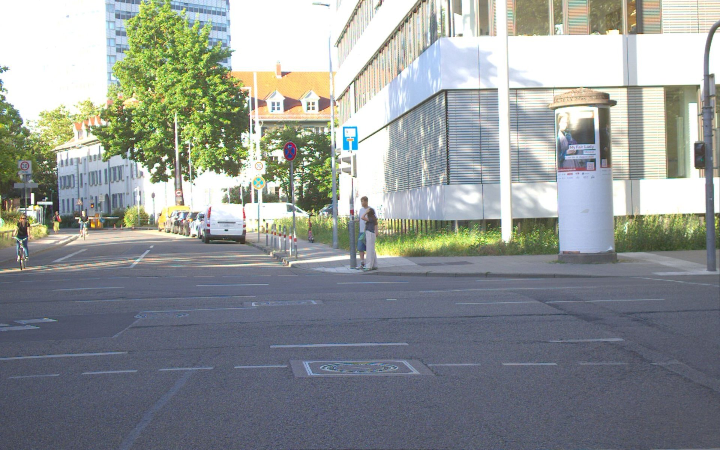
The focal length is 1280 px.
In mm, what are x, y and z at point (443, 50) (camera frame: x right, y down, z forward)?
(2932, -5807, 44090)

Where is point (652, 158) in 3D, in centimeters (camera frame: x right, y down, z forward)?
(980, -204, 4269)

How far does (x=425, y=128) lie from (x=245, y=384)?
39500 mm

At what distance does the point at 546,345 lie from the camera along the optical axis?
13.7 m

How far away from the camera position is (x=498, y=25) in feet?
154

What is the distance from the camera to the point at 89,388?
11.1 m

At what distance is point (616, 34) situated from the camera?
42.4 m

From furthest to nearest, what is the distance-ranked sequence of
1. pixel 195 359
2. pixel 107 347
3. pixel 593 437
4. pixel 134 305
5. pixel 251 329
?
pixel 134 305
pixel 251 329
pixel 107 347
pixel 195 359
pixel 593 437

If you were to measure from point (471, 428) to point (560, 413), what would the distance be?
93 centimetres

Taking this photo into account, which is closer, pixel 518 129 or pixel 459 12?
pixel 518 129

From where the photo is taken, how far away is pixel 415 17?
169ft

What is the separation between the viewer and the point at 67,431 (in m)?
9.06

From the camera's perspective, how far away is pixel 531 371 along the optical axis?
11.7 metres

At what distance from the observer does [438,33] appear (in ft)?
154

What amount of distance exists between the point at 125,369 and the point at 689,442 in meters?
5.83

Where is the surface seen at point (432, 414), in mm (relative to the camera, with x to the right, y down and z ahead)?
(562, 1433, 9575)

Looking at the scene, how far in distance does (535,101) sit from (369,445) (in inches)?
1377

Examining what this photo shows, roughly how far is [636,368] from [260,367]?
11.5 ft

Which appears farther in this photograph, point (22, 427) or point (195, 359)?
point (195, 359)

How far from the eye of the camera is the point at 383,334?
15102mm

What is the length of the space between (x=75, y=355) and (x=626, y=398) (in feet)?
20.2

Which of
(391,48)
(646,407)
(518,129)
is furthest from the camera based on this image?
(391,48)

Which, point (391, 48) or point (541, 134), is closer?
point (541, 134)
